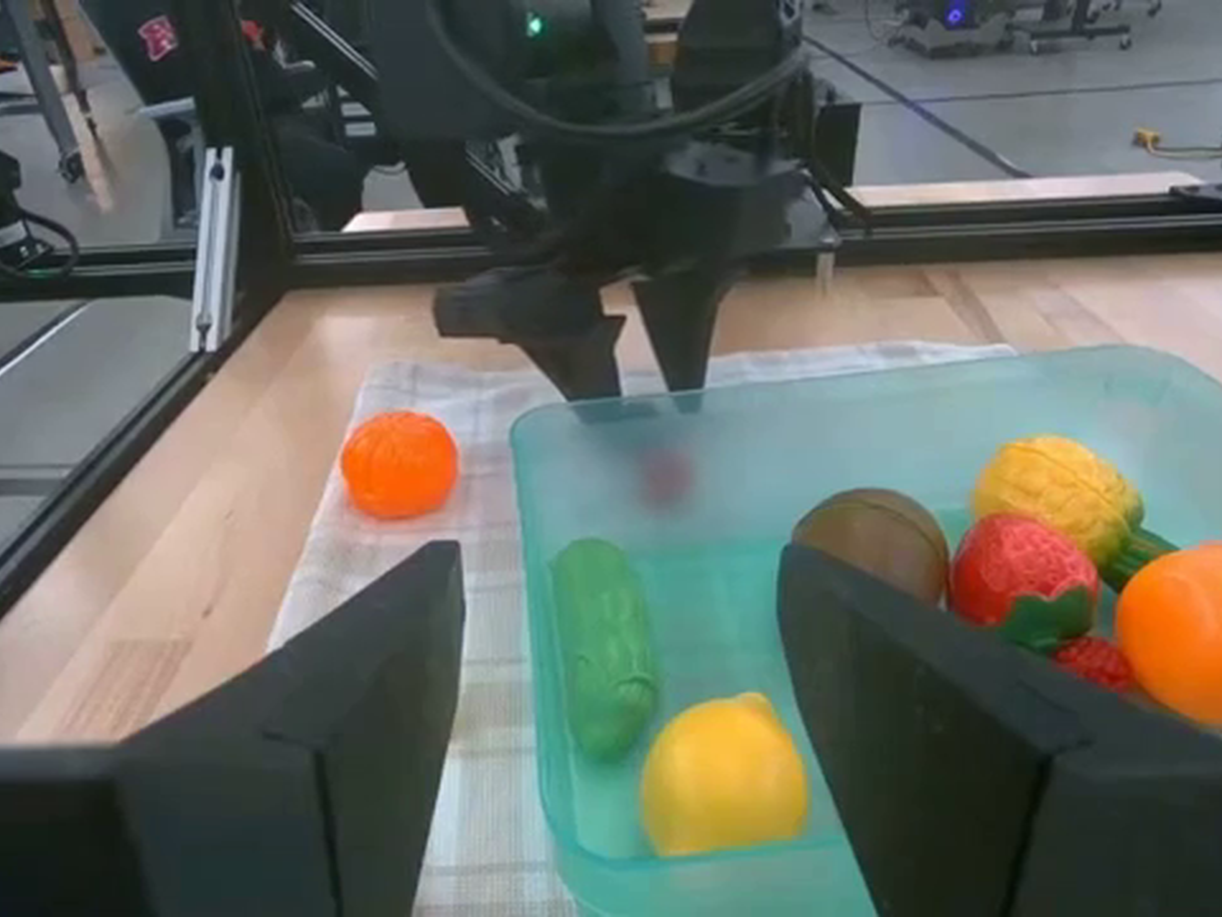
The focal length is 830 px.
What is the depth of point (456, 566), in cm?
9.9
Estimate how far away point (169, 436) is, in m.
0.466
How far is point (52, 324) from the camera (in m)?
2.921
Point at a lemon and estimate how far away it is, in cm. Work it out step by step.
Location: (726, 778)
Opposite edges: (642, 786), (800, 760)
Size in pixels = √((800 - 642)² + (786 - 760)²) = 160 px
Physical size ≈ 4.2 cm
Depth = focal length × physical size / size in pixels = 830 × 4.2 / 160 = 21.8 cm
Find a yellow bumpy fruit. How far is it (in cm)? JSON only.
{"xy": [1047, 482], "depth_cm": 29.4}
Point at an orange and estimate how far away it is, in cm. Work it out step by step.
Location: (398, 459)
Opposite edges: (342, 464), (456, 464)
Size in pixels = 456 - 342 = 114 px
Physical size ≈ 5.1 cm
Depth = focal length × physical size / size in pixels = 830 × 5.1 / 114 = 37.1 cm
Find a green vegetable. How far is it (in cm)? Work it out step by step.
Location: (612, 683)
Opposite edges: (562, 653), (651, 643)
Size in pixels = √((651 - 562)² + (653 - 643)²) = 90 px
Physical size ≈ 2.9 cm
Depth = focal length × physical size / size in pixels = 830 × 2.9 / 90 = 26.7 cm
